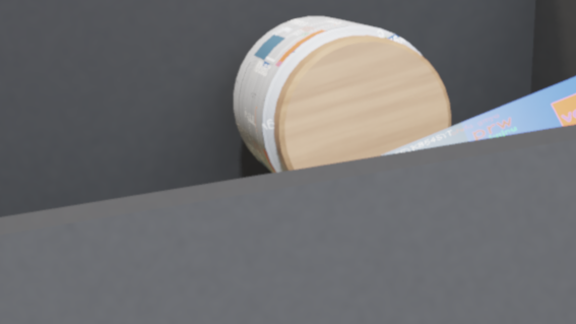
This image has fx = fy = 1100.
Give the depth of the spot at (177,132) relative to the camera. In inches, please. Answer in a sentence.
=> It's about 23.1 inches away.
Depth of the spot at (401,24) from the viewer, in inches? Tell me briefly.
=> Close to 23.4 inches.
is the jar at (334,94) more distant from the lens than the spot at (54,145)
=> No.
